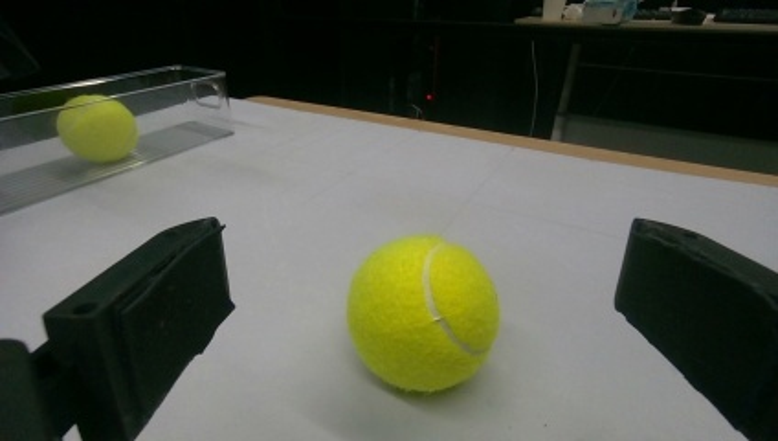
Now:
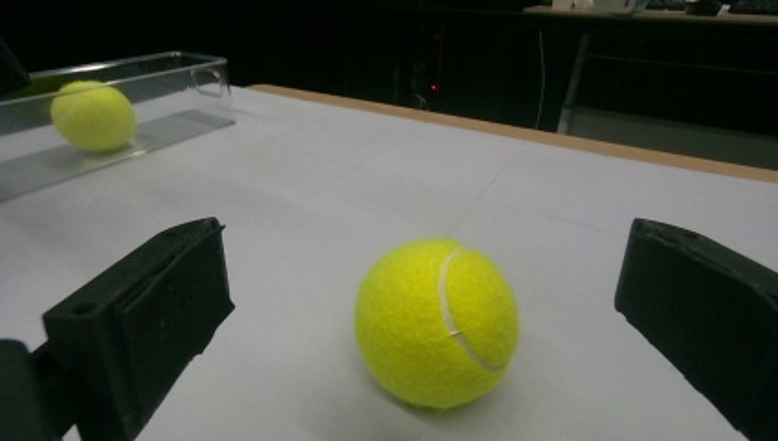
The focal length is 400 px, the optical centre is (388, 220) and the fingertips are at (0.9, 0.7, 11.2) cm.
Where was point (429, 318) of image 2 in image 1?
[414, 305]
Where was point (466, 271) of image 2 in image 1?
[449, 263]
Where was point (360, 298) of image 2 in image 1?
[351, 291]
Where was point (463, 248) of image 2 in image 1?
[446, 243]
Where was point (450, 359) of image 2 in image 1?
[434, 342]
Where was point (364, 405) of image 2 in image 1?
[356, 392]
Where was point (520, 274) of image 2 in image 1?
[506, 272]
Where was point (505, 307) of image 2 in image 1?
[485, 296]
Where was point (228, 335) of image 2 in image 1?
[228, 333]
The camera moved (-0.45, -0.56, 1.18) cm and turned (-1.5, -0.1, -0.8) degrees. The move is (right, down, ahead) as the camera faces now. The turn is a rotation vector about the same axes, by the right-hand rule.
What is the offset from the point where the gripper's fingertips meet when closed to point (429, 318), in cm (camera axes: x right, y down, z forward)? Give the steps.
In image 1: (414, 305)
Lens distortion: small
With the camera's turn undone = (414, 305) rotated by (1.5, 0.1, 0.8) degrees = (413, 294)
Parallax in y = 294 - 318 = -24 px
Pixels from centre = 294 - 220 = 74 px
Depth = (focal length × move down - pixels from centre × move ahead) / parallax = (400 × (-0.56) - 74 × 1.18) / (-24) = (-224 - 87.32) / (-24) = -311.32 / (-24) = 13.0 cm
Right of the camera = (x - centre x) × depth / focal length = (429 - 388) × 13.0 / 400 = 1.3 cm
Down from the camera = (y - centre y) × depth / focal length = (318 - 220) × 13.0 / 400 = 3.2 cm
From the fingertips = (right, down, depth) - fingertips = (1.3, 3.2, 13.0) - (0.9, 0.7, 11.2) = (0.4, 2.5, 1.8) cm
Between the fingers? no
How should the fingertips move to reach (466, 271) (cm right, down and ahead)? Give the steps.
In image 1: (449, 263)
Lens distortion: small
With the camera's turn undone = (449, 263) rotated by (1.5, 0.1, 0.8) degrees = (449, 253)
Parallax in y = 253 - 271 = -18 px
Pixels from centre = 253 - 220 = 33 px
Depth = (focal length × move down - pixels from centre × move ahead) / parallax = (400 × (-0.56) - 33 × 1.18) / (-18) = (-224 - 38.94) / (-18) = -262.94 / (-18) = 14.6 cm
Right of the camera = (x - centre x) × depth / focal length = (466 - 388) × 14.6 / 400 = 2.8 cm
Down from the camera = (y - centre y) × depth / focal length = (271 - 220) × 14.6 / 400 = 1.9 cm
From the fingertips = (right, down, depth) - fingertips = (2.8, 1.9, 14.6) - (0.9, 0.7, 11.2) = (1.9, 1.2, 3.4) cm
Between the fingers? no
